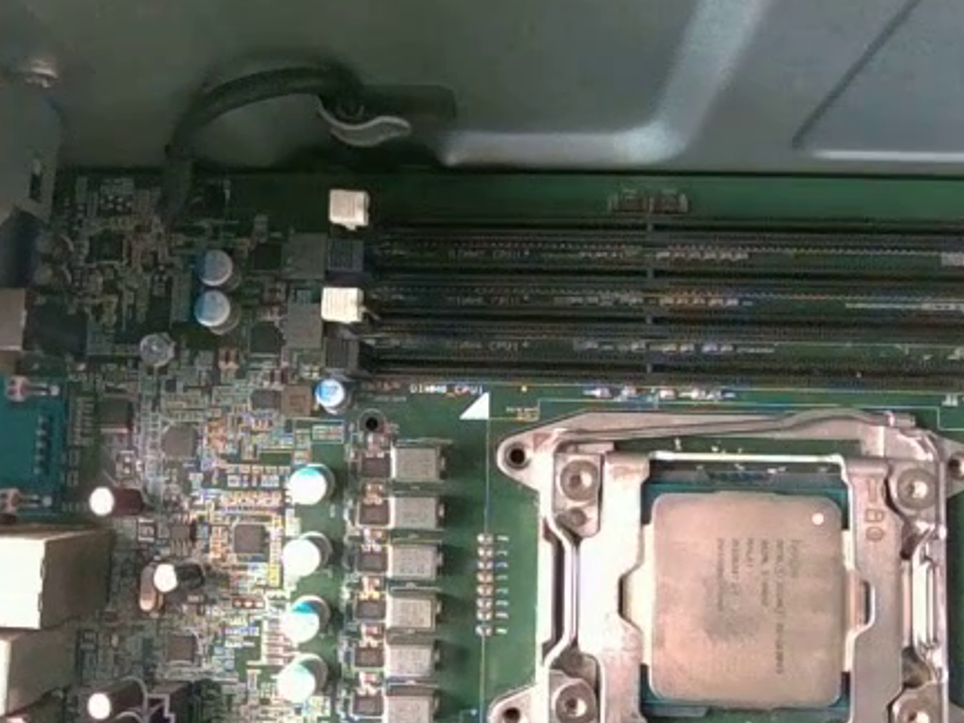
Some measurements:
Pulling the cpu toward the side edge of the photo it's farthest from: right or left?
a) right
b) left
b) left
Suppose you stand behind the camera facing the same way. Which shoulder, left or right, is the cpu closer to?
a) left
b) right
b) right
